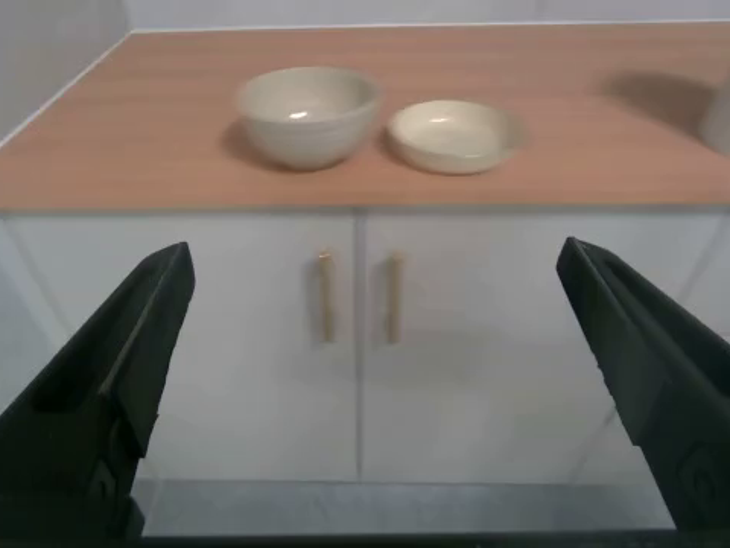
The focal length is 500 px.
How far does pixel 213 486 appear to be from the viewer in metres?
1.010

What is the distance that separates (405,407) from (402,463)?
0.188m

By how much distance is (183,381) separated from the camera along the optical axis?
28.67 inches

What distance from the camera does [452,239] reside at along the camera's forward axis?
54.5 cm

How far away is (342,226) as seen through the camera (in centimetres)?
53.0

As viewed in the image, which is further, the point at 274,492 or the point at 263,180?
the point at 274,492

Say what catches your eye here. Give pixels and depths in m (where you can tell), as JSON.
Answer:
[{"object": "beige bowl", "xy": [306, 113]}, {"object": "shallow cream dish", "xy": [455, 136], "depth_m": 0.578}]

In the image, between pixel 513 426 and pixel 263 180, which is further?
pixel 513 426

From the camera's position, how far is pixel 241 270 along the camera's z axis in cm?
57.3

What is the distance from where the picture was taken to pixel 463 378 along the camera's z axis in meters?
0.715

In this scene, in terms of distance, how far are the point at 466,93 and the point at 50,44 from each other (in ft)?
1.838

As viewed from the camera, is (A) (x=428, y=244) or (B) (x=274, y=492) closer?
(A) (x=428, y=244)

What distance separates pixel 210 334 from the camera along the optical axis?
65.2 centimetres

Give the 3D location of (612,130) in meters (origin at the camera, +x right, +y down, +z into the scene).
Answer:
(0.298, -0.174, 0.607)

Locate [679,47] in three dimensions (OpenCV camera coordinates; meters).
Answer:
(0.521, -0.375, 0.836)

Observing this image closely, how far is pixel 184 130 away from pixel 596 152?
1.579 ft

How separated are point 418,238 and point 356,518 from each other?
692 millimetres

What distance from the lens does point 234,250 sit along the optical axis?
1.806 ft
